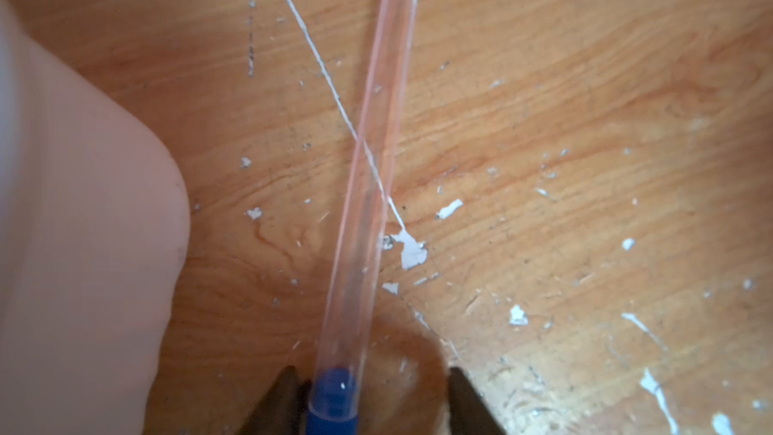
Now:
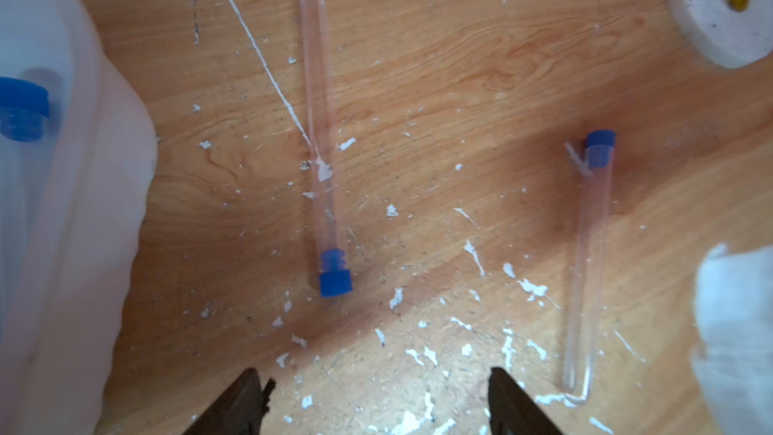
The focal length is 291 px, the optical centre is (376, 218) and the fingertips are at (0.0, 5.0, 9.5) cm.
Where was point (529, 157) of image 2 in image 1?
[755, 226]
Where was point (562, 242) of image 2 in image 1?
out of view
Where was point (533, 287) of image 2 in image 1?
out of view
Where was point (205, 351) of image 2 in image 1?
out of view
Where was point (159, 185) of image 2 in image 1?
[193, 272]
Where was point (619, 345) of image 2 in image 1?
out of view
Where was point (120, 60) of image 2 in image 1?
[156, 103]
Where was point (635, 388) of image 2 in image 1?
out of view
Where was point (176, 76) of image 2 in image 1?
[222, 120]
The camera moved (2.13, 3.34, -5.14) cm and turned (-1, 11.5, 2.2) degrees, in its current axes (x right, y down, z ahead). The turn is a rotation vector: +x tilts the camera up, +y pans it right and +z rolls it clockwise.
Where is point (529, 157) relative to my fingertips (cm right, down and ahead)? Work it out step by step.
Match in image 1: (755, 226)
Lens distortion: small
With the camera's turn undone = (755, 226) rotated by (1, -11.5, -2.2) degrees = (629, 209)
Disparity in x = 629 - 529 = 100 px
Pixels from centre = 629 - 376 = 253 px
Depth = (focal length * move right - pixels from centre * move ahead) / disparity = (291 * 2.13 - 253 * (-5.14)) / 100 = (619.83 - (-1300.42)) / 100 = 1920.25 / 100 = 19.2 cm
Right of the camera ≈ 10.1 cm
Down from the camera ≈ -3.7 cm
Offset = (right, down, depth) - fingertips = (10.1, -3.7, 19.2) - (0.0, 5.0, 9.5) = (10.1, -8.7, 9.7) cm
If I closed now, would that point be between the fingertips? no
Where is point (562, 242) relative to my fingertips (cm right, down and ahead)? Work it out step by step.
Match in image 1: out of view, so can't triangulate
Depth by eye ≈ 18.9 cm
Right of the camera = (x - centre x) * depth / focal length = (562 - 376) * 18.9 / 291 = 12.1 cm
Down from the camera = (y - centre y) * depth / focal length = (242 - 218) * 18.9 / 291 = 1.6 cm
Offset = (right, down, depth) - fingertips = (12.1, 1.6, 18.9) - (0.0, 5.0, 9.5) = (12.1, -3.4, 9.4) cm
If I closed now, would that point be between the fingertips? no
